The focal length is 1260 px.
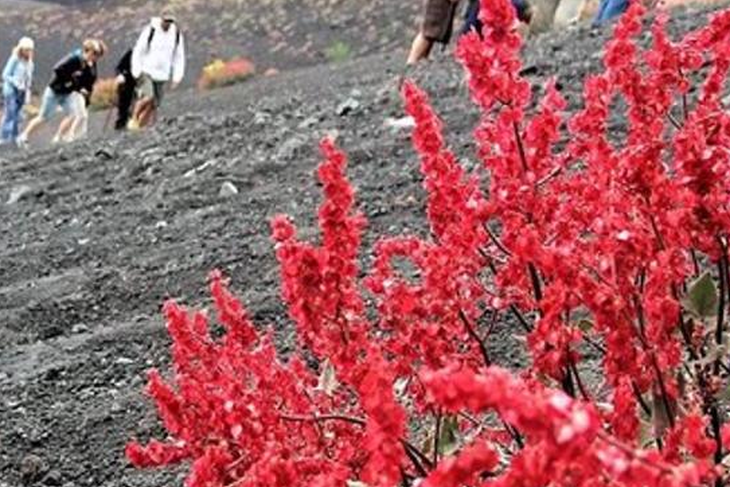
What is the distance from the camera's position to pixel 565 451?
3.39ft

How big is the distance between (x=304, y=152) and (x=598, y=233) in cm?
576

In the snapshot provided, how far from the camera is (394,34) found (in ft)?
133

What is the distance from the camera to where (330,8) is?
4796cm

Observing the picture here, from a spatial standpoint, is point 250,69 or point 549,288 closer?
point 549,288

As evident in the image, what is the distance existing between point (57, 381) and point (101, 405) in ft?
1.20

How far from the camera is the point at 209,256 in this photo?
5.50 meters

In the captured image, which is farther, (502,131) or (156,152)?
(156,152)

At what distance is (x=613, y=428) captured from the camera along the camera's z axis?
1.67 meters

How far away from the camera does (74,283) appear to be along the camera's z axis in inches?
219

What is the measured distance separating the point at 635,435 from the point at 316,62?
37.2 m

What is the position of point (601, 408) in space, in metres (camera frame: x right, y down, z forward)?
(0.37, 0.26, 2.06)

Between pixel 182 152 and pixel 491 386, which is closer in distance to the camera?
pixel 491 386

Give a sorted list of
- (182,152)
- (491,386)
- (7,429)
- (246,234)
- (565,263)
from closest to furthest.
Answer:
(491,386) < (565,263) < (7,429) < (246,234) < (182,152)

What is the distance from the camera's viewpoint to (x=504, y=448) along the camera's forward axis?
2241 millimetres

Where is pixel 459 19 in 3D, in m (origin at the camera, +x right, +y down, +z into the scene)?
(0.84, -2.04, 11.86)

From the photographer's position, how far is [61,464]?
11.9 ft

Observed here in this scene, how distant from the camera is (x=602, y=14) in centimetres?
1075

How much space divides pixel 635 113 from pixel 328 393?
25.3 inches

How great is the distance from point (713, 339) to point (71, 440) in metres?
2.19

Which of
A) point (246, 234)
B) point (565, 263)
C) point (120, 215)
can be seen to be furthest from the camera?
point (120, 215)

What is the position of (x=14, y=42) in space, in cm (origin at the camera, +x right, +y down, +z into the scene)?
(-1531, -881, 5444)

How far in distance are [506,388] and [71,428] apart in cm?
301
